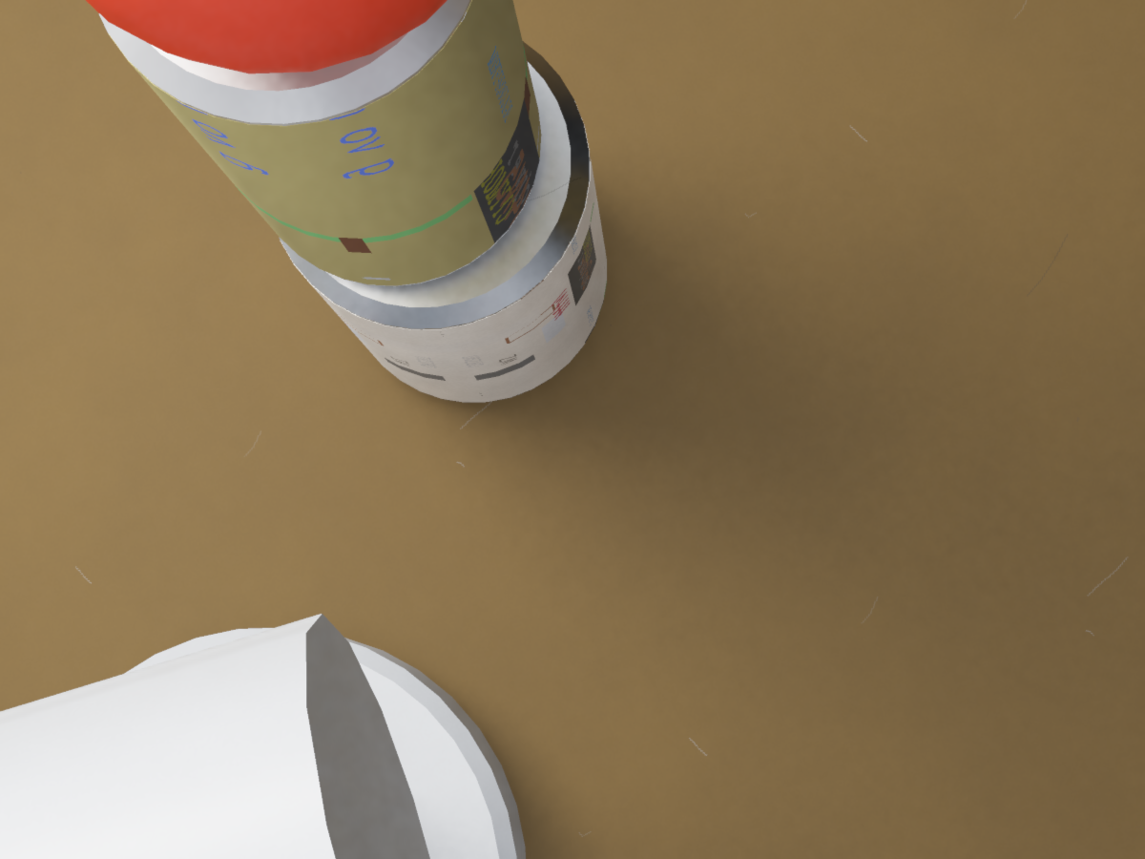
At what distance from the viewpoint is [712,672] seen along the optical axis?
494mm

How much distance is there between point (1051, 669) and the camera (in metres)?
0.489

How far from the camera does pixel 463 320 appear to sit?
1.323 feet

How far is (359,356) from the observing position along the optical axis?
0.513 metres

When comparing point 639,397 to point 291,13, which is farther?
point 639,397

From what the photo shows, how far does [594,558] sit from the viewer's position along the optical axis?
0.501m

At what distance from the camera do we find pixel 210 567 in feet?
1.662

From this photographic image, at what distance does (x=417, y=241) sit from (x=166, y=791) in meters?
0.122

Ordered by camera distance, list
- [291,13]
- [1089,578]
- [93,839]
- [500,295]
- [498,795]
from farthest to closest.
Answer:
[1089,578], [498,795], [500,295], [93,839], [291,13]

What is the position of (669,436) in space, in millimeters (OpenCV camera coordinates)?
(27, 2, 505)

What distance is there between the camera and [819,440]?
1.647 ft

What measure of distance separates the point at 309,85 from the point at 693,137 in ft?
0.816

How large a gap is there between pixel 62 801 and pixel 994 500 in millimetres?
280

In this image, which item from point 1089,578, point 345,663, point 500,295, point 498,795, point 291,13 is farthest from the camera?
point 1089,578

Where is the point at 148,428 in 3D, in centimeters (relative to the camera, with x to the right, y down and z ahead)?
(-12.1, 0.0, 51.3)

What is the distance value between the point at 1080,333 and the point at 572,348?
0.142 meters

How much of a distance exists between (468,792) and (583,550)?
78 millimetres

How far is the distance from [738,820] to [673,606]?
6.0 cm

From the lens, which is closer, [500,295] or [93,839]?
[93,839]

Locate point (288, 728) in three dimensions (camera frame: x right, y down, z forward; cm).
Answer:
(-4.9, 5.1, 30.9)

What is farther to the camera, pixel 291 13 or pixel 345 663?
pixel 345 663

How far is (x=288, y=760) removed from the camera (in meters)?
0.305

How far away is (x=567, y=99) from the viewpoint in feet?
1.341
